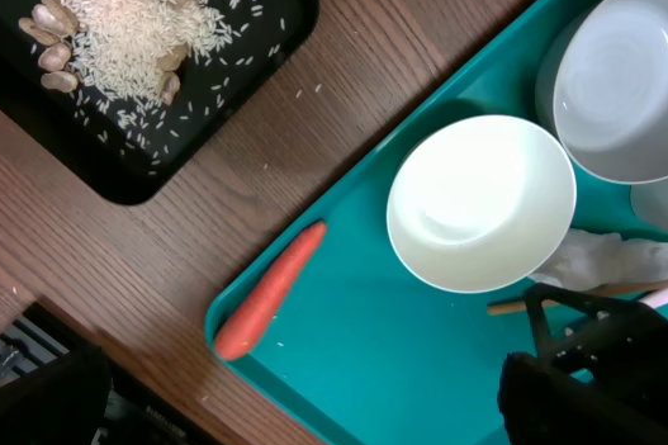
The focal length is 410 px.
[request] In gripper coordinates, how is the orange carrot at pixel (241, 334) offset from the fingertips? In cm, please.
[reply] left by 4.9, down by 14.4 and forward by 17.5
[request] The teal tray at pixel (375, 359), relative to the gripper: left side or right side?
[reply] right
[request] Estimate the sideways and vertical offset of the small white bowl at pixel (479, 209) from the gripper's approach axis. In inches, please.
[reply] right by 5.0 and down by 2.1
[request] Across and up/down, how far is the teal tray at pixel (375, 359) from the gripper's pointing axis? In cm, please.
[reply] right by 6.1 and down by 19.4
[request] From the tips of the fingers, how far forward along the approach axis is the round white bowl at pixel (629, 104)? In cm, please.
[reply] 21.6
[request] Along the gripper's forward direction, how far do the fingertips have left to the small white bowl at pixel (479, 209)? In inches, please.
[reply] 8.1
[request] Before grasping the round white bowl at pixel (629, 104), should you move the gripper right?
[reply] yes
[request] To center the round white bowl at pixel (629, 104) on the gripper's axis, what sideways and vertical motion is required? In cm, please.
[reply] right by 22.1 and up by 2.1
